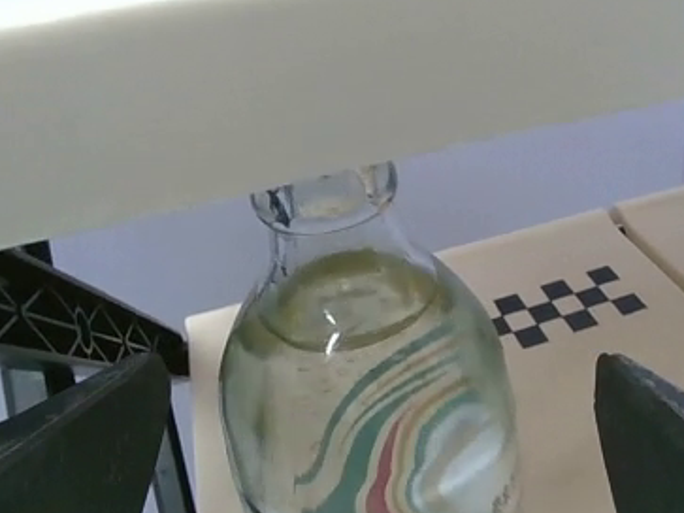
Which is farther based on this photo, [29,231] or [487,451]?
[487,451]

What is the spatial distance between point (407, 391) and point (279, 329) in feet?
0.090

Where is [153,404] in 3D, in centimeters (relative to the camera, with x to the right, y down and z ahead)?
(-3.6, 2.8, 14.6)

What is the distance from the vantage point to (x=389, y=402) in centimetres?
13.9

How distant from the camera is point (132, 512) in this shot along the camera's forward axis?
0.441 feet

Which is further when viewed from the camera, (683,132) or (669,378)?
(683,132)

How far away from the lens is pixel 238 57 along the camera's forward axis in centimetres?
7.2

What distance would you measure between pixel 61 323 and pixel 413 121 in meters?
0.157

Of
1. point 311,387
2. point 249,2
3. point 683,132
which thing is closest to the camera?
point 249,2

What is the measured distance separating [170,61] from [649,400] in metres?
0.087

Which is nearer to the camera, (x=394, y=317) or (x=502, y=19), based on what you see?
(x=502, y=19)

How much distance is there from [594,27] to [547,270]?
29.2 centimetres

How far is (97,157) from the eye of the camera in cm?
7.5

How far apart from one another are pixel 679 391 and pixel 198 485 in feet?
0.708

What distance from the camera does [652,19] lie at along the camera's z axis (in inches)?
3.05

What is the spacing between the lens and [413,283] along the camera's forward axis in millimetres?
145

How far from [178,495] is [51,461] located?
0.225 meters

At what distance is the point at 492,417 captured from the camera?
0.495 ft

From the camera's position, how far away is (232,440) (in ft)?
0.510

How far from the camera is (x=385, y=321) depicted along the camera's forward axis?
0.459 feet

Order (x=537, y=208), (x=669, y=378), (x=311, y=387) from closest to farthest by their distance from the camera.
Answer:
(x=311, y=387)
(x=669, y=378)
(x=537, y=208)

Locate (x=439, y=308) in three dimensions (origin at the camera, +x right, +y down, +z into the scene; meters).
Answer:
(0.020, 0.010, 0.146)

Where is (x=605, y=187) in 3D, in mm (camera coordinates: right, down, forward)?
(249, -65, 670)
